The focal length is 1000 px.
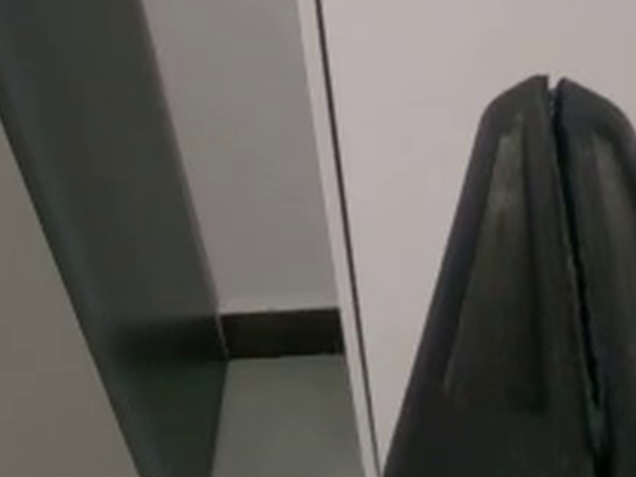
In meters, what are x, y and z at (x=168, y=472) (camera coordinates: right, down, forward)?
(-0.129, 0.206, 0.946)

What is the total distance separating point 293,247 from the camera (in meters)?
1.13

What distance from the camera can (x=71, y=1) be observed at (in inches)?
28.45

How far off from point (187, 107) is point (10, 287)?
1.041 ft

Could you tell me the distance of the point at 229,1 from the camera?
2.972ft

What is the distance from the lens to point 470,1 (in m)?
0.55

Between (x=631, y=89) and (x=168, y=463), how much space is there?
1.824ft

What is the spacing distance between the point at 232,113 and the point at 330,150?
389mm

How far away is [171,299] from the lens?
977mm

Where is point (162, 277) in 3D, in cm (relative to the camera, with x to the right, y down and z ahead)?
(-13.7, 3.4, 94.1)

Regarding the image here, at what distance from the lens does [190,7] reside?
35.99 inches

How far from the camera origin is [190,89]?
3.208ft

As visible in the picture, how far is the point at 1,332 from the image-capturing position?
30.17 inches

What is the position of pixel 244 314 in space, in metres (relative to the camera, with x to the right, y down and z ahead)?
(-0.081, 0.085, 1.191)

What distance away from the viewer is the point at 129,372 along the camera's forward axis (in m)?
0.83

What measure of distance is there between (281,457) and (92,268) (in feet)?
1.46

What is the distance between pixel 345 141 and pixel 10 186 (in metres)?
0.21

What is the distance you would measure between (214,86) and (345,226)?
350 mm
